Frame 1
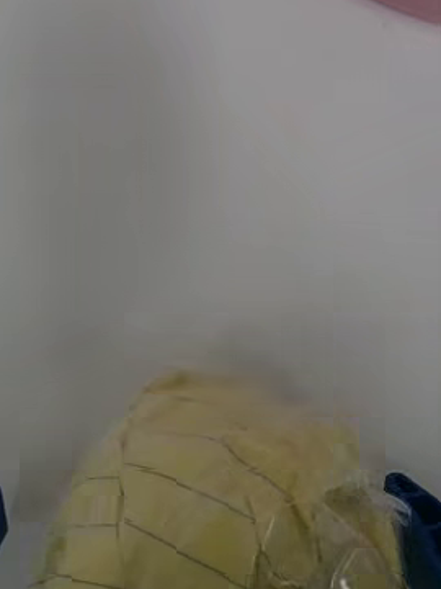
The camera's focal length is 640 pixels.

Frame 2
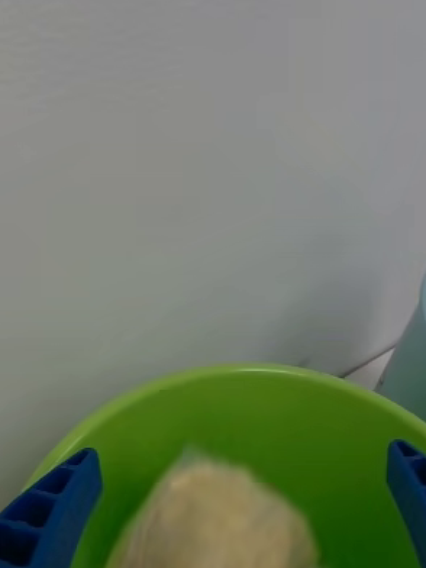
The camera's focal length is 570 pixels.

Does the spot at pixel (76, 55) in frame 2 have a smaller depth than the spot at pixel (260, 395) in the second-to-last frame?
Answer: no
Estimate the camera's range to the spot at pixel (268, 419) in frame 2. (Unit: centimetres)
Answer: 23.2
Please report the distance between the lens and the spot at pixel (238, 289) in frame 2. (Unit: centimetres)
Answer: 34.7
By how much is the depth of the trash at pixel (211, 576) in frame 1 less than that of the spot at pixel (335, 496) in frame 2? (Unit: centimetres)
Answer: 15.6
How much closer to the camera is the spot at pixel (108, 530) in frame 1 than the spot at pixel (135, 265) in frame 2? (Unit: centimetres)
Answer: 18.5
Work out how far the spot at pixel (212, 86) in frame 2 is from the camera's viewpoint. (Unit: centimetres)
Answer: 24.6
